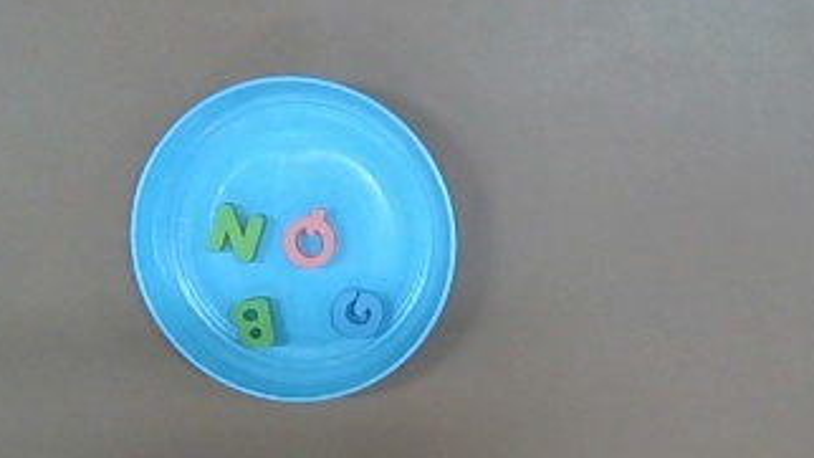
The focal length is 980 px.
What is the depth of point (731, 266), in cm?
61.9
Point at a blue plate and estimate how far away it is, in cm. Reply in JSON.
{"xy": [291, 213], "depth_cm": 61.1}
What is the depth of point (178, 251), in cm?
61.1
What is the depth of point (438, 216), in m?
0.598
